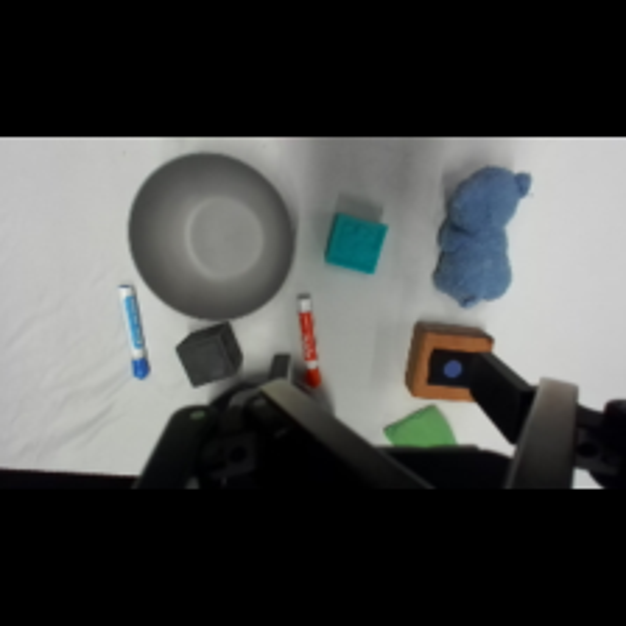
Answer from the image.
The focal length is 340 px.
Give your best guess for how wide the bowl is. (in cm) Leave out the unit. 17.3
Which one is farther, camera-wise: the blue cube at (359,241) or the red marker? red marker
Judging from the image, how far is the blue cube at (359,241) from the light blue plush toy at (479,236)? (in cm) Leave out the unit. 13.3
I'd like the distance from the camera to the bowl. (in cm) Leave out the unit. 40.9
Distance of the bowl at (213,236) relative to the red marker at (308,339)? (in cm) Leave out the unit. 17.3
